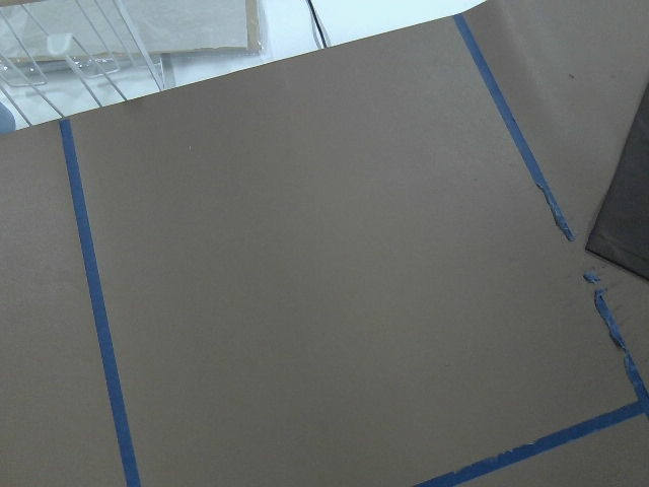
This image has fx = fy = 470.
<question>Depth reading at pixel <441, 200>? No need to be exact.</question>
<answer>It's 427 mm away.</answer>
<question>Please compare pixel <455, 24> and pixel <596, 365> and say which is nearer to the camera.</question>
<answer>Pixel <596, 365> is in front.</answer>
<question>From this vantage point, how far off is pixel <309, 402>? No need to be exact.</question>
<answer>376 mm.</answer>
<question>the camera and pixel <164, 298> more than 600 mm apart? (yes/no)</question>
<answer>No.</answer>
